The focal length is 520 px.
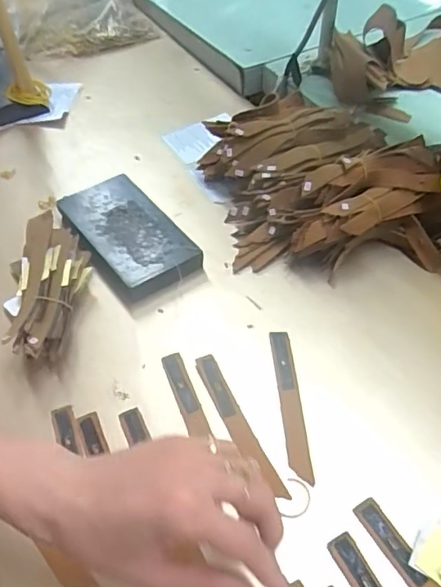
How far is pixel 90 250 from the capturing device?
50.2cm

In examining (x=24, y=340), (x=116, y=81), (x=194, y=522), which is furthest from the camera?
(x=116, y=81)

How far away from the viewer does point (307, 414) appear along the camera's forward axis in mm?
396

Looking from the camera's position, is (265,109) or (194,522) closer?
(194,522)

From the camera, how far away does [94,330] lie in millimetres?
454

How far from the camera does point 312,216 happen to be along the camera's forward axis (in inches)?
18.38

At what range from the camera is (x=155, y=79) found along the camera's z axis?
728 millimetres

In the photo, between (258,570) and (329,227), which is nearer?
(258,570)

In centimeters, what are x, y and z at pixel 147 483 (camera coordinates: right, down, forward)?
(-3.6, 9.4, 25.5)

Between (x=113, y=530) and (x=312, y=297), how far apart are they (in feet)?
0.926

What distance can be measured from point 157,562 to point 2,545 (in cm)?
14.1

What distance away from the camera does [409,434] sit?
1.246ft

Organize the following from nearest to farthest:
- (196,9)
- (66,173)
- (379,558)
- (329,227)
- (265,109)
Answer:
(379,558) < (329,227) < (265,109) < (66,173) < (196,9)

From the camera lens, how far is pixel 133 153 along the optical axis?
622 millimetres

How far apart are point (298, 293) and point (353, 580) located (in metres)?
0.238

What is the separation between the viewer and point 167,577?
26.1 cm

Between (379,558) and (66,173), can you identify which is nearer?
(379,558)

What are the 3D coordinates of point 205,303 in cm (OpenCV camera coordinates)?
(-1.3, 0.9, 46.8)

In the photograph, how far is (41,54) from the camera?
0.762 meters

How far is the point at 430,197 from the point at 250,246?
171mm

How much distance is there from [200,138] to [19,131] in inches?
9.12

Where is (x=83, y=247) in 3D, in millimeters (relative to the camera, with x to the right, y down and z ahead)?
(-133, -45, 508)

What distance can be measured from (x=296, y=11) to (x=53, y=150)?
2.089 feet
